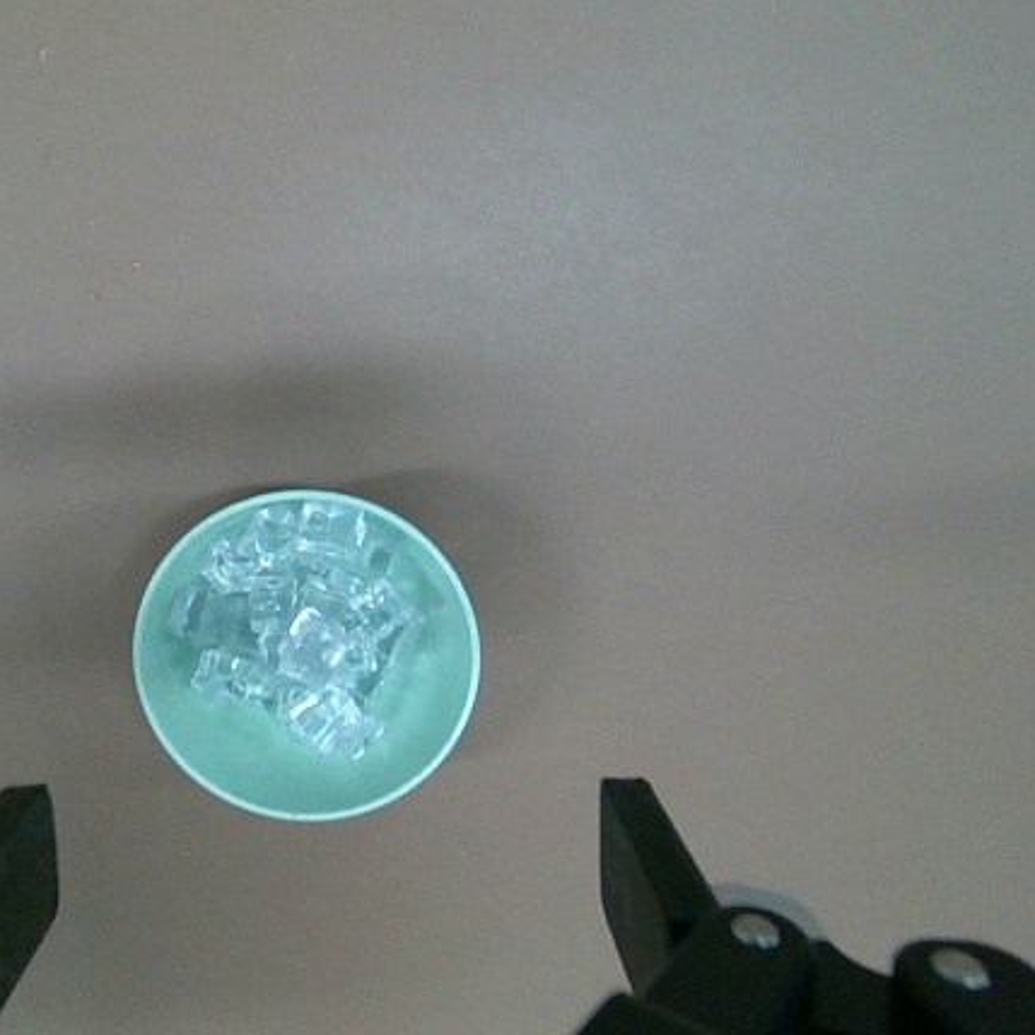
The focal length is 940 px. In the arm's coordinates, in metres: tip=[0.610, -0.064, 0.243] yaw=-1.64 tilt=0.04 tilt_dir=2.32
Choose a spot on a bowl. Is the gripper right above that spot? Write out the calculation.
Bowl: at (232, 761)
Spot straight below the gripper: (369, 534)
Offset right in the image ≈ -0.058 m
Offset up in the image ≈ -0.094 m
Image right, in the arm's axes = (cos(yaw), sin(yaw)) = (cos(-1.64), sin(-1.64)) = (-0.069, -0.998)
Image up, in the arm's axes = (-sin(yaw), cos(yaw)) = (0.998, -0.069)
Move = offset right × image right + offset up × image up = -0.058 × (-0.069, -0.998) + (-0.094) × (0.998, -0.069) = (-0.090, 0.064) m
Goal = tip + move = (0.610, -0.064) + (-0.090, 0.064) = (0.520, 0.000) m
Distance to move = √((-0.090)² + 0.064²) = 0.110 m
Lined up (within 0.02 m)? 0.110 ≥ 0.02, so no
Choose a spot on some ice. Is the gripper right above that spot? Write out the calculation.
Ice: at (300, 630)
Spot straight below the gripper: (369, 534)
Offset right in the image ≈ -0.029 m
Offset up in the image ≈ -0.041 m
Image right, in the arm's axes = (cos(yaw), sin(yaw)) = (cos(-1.64), sin(-1.64)) = (-0.069, -0.998)
Image up, in the arm's axes = (-sin(yaw), cos(yaw)) = (0.998, -0.069)
Move = offset right × image right + offset up × image up = -0.029 × (-0.069, -0.998) + (-0.041) × (0.998, -0.069) = (-0.039, 0.032) m
Goal = tip + move = (0.610, -0.064) + (-0.039, 0.032) = (0.571, -0.032) m
Distance to move = √((-0.039)² + 0.032²) = 0.050 m
Lined up (within 0.02 m)? 0.050 ≥ 0.02, so no
